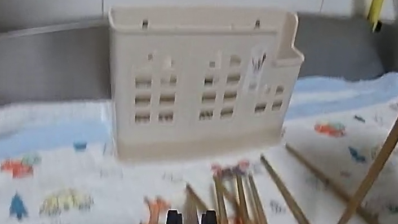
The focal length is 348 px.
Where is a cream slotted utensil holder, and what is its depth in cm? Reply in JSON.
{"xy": [200, 90], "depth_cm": 31.9}
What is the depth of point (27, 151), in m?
0.34
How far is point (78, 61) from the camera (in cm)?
37.2
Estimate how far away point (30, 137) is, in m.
0.36
